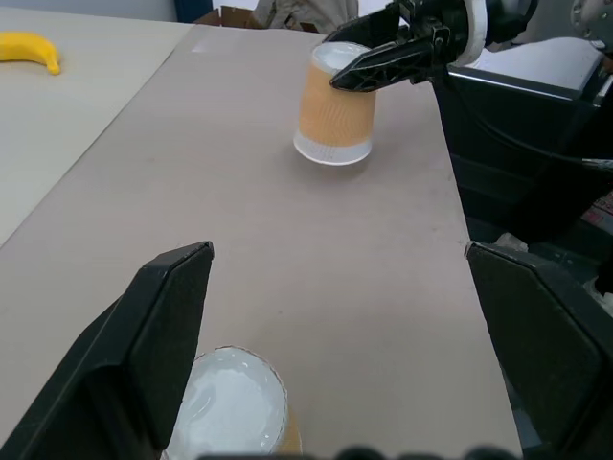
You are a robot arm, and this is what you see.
Q: Of the spot at 167,423 and the spot at 439,46, which one is farther from the camera?
A: spot at 439,46
Q: Along the viewing direction, how far away is the spot at 23,299? Answer in millimeters. Roughly is fine.
A: 277
Q: How far from the camera would you say the spot at 136,349 is? Answer in millimeters. Roughly is fine.
A: 61
Q: Which object has the greater depth, the spot at 387,312 or the spot at 110,115?
A: spot at 110,115
Q: What's the depth of the spot at 171,303 in this frame? Answer in millimeters. Roughly is fine.
A: 74
